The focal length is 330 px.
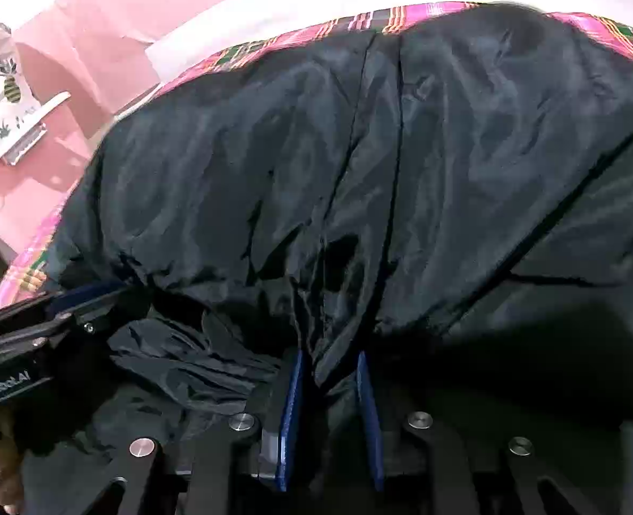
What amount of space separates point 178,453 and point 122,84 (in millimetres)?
1209

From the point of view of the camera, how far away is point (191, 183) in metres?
0.140

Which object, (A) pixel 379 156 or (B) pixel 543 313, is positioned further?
(A) pixel 379 156

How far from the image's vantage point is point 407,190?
105 mm

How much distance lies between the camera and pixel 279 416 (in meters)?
0.075

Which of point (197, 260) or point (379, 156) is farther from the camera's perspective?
point (197, 260)

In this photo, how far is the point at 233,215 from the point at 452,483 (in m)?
0.120

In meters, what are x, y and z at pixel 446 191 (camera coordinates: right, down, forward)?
(0.042, -0.022, 0.099)

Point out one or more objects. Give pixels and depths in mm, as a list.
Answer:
- jacket (439, 159): 101 mm

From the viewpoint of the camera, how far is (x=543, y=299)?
0.287ft

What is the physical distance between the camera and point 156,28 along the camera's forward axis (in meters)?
0.677

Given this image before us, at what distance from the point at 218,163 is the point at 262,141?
0.072ft

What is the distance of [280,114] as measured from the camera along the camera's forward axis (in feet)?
0.412

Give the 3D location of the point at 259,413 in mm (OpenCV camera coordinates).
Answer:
(-16, 41, 80)

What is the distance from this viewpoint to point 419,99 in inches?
4.15

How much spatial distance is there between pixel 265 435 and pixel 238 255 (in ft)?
0.264

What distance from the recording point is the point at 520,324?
0.089 meters

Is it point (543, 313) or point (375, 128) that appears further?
point (375, 128)
